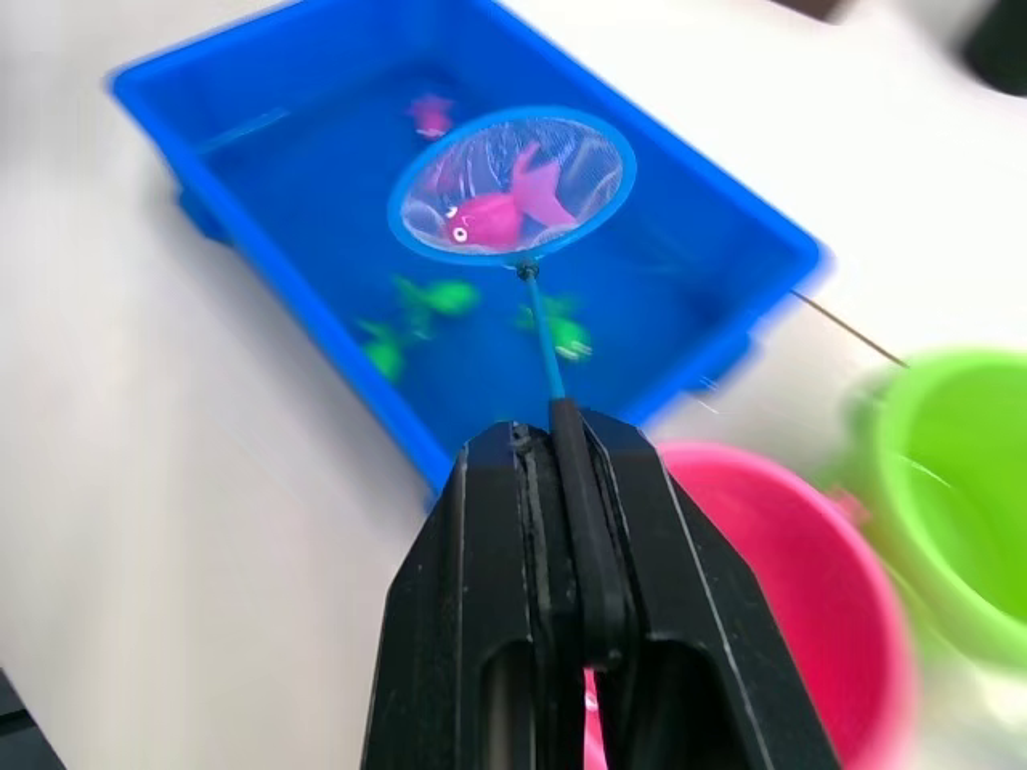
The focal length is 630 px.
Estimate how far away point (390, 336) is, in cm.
30.9
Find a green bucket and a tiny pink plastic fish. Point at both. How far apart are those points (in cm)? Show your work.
Green bucket: at (936, 461), depth ~ 26.2 cm
Tiny pink plastic fish: at (429, 111), depth ~ 37.8 cm
Gap in the image plane ~ 30.1 cm
Depth gap = 37.8 - 26.2 = 11.6 cm
Distance = sqrt(gap in the image plane**2 + depth gap**2) = sqrt(30.1**2 + 11.6**2) = 32.3 cm
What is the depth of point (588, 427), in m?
0.082
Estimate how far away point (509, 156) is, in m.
0.208
